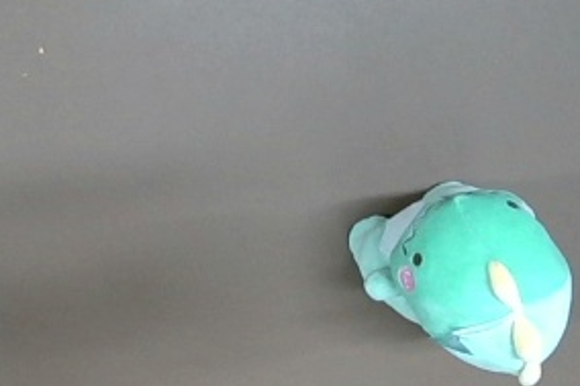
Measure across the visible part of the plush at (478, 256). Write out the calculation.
True size ≈ 10.0 cm
Edge pixels: (425, 331), (520, 198)
Size in the image = √((520 − 425)² + (331 − 198)²) = 163 px
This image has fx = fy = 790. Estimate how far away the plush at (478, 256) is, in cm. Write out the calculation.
Depth = focal length × true size / size in the image = 790 × 10.0 / 163 = 48.5 cm
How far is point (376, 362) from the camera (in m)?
0.651
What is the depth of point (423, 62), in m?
0.612
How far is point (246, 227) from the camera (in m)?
0.630
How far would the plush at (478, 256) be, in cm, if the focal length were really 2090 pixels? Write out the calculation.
Depth = focal length × true size / size in the image = 2090 × 10.0 / 163 = 128.2 cm
